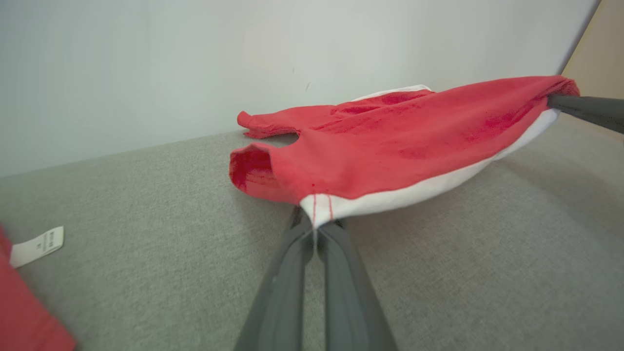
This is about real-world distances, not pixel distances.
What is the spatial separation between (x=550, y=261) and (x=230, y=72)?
0.466m

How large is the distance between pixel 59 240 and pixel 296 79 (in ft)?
1.383

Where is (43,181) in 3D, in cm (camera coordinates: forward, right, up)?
(21.0, -24.9, -1.2)

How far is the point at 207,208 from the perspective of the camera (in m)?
0.183

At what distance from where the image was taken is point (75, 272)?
0.133m

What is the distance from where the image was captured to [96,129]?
0.361 m

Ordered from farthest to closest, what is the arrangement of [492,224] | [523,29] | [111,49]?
[523,29], [111,49], [492,224]

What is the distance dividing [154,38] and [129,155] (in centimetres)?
19.9

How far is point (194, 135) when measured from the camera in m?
0.438

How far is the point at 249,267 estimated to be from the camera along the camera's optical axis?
144 mm

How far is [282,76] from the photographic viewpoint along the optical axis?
1.510 feet

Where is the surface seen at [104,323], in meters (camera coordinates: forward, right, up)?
(0.112, -0.103, -0.078)

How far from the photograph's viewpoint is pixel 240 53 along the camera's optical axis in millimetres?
405

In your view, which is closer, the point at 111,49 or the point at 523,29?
the point at 111,49

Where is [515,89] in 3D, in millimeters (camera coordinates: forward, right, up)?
(205, 184, 70)

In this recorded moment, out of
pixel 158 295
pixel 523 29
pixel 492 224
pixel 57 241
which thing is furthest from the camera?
pixel 523 29

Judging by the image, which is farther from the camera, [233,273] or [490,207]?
[490,207]

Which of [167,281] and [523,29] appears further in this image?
[523,29]

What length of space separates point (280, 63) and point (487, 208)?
1.302ft

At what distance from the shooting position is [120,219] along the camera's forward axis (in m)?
0.170

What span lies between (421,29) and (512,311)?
0.610 meters

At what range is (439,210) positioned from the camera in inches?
7.84

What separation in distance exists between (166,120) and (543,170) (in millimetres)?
545
